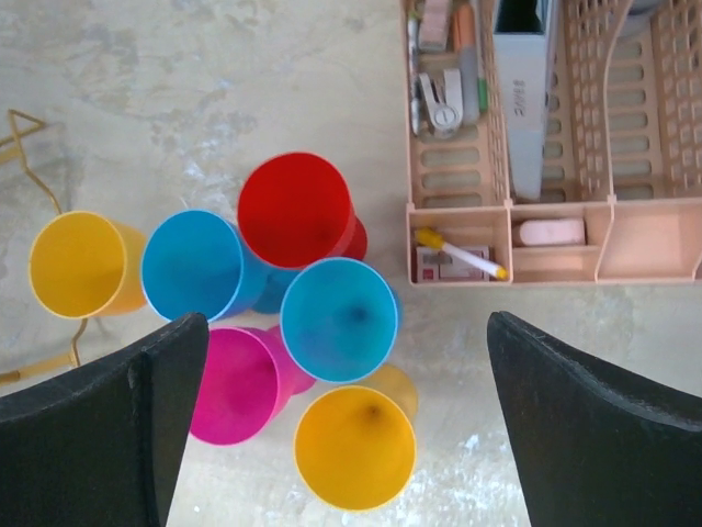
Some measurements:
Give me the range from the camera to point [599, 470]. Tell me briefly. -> Approximately 3.3 inches.
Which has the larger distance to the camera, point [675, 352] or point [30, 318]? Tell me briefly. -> Point [30, 318] is farther.
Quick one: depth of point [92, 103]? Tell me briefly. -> It's roughly 22.1 inches from the lens.
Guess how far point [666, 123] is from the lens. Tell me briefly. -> It's roughly 17.5 inches from the lens.
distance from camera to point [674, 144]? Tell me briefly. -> The camera is 17.2 inches from point [674, 144].
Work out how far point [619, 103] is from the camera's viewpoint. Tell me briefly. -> I'd say 18.4 inches.
